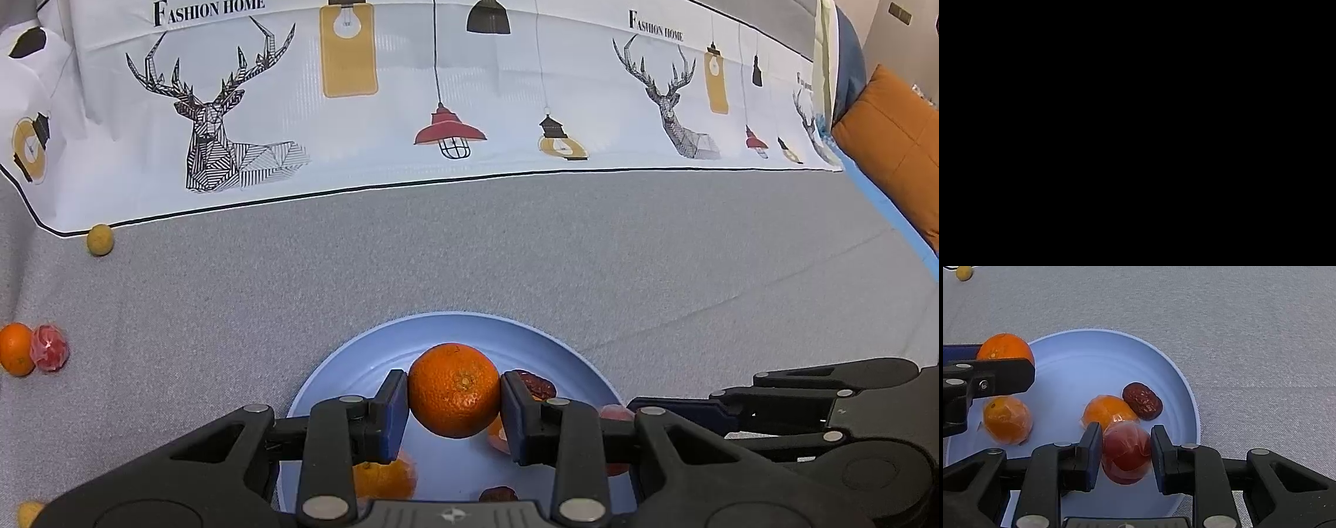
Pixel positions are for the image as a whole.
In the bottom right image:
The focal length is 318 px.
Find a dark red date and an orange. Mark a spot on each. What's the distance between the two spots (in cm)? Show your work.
Dark red date: pixel (1141, 400), depth ≈ 22.6 cm
Orange: pixel (1004, 346), depth ≈ 16.8 cm
Difference across the image ≈ 8.7 cm
Depth difference = 22.6 - 16.8 = 5.8 cm
Distance = √(difference across the image² + depth difference²) = √(8.7² + 5.8²) = 10.5 cm
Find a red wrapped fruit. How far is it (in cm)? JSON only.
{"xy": [1125, 451], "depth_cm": 13.3}
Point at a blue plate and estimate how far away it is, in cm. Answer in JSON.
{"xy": [1173, 369], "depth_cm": 23.2}
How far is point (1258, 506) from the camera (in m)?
0.073
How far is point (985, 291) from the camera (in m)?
0.395
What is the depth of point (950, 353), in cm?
16.1
